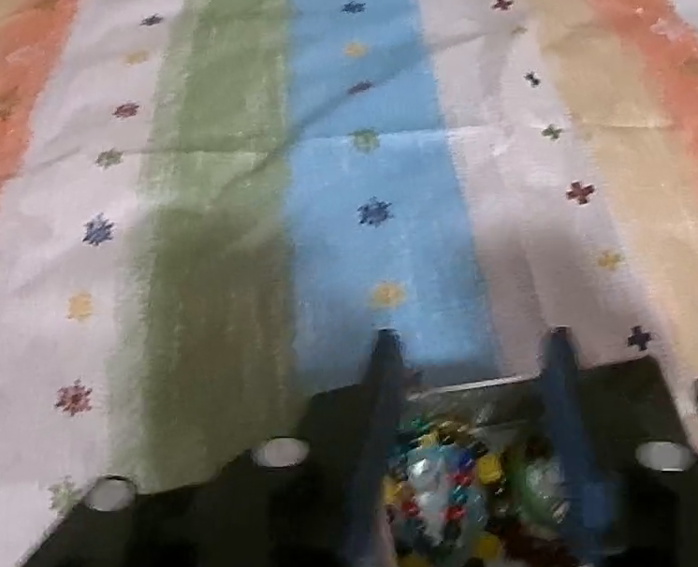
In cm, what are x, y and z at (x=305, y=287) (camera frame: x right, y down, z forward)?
(-2.6, 0.3, 33.8)

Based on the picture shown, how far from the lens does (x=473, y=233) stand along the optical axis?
1.166 ft

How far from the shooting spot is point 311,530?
70mm

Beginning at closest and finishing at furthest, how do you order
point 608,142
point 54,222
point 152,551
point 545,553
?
point 152,551 → point 545,553 → point 54,222 → point 608,142

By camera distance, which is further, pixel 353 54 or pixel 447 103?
pixel 353 54

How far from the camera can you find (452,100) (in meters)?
0.410

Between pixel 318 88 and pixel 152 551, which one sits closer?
pixel 152 551

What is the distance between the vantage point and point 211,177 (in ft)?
1.246

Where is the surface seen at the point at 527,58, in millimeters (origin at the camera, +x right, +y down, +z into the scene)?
(145, -187, 436)

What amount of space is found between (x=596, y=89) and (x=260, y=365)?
1.117ft

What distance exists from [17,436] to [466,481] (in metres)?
0.247

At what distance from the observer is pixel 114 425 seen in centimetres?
28.9

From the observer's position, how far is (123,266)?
13.50 inches

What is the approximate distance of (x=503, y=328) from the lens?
1.055ft

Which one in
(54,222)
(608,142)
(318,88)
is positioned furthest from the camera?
(318,88)

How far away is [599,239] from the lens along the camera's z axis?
348 millimetres

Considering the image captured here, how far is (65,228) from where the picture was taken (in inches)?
14.01

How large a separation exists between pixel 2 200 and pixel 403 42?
1.142 ft

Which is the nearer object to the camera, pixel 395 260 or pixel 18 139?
pixel 395 260

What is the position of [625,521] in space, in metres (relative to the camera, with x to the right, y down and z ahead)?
(0.036, 0.034, 0.068)

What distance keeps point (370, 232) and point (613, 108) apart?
0.230m

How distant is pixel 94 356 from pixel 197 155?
15.8cm

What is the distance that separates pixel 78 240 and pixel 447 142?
0.867 feet
